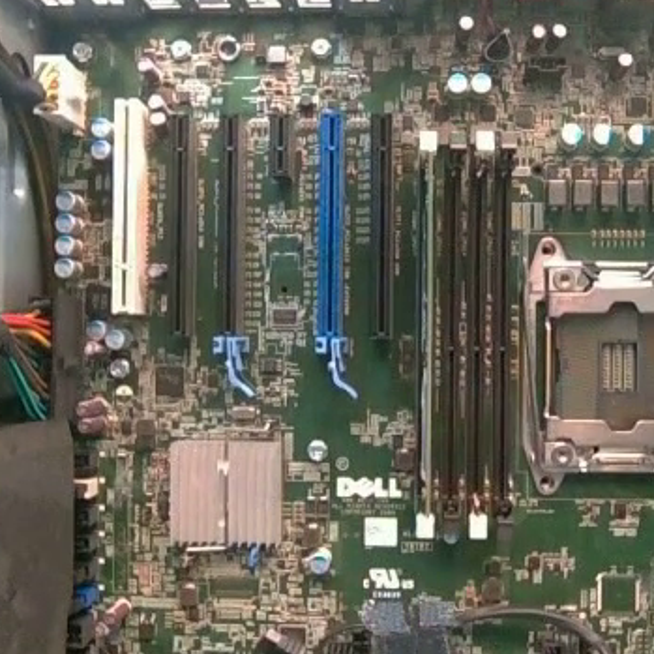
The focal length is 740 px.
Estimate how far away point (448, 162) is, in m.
0.30
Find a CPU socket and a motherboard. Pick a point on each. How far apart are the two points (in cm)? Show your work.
CPU socket: pixel (615, 330), depth ~ 29.9 cm
Motherboard: pixel (411, 274), depth ~ 30.6 cm
Offset in the image plane ~ 8.6 cm
Depth offset = 30.6 - 29.9 = 0.7 cm
Straight-line distance = sqrt(offset in the image plane**2 + depth offset**2) = sqrt(8.6**2 + 0.7**2) = 8.6 cm
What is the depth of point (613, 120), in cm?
30.3
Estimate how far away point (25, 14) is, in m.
0.30
